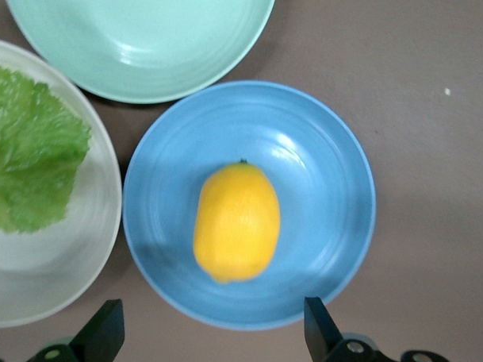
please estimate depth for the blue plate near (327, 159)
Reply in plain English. Its depth is about 243 millimetres.
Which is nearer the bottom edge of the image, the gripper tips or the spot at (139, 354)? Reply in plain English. The spot at (139, 354) is nearer the bottom of the image than the gripper tips.
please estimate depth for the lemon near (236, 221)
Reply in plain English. Its depth is about 202 millimetres.
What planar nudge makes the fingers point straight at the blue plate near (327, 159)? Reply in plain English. Just 85 millimetres to the right and 76 millimetres up.
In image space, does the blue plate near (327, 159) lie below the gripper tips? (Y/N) N.
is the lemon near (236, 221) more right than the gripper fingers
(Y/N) Y
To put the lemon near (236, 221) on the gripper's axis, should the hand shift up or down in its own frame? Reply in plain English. In gripper coordinates, the vertical direction toward the lemon near (236, 221) is up.
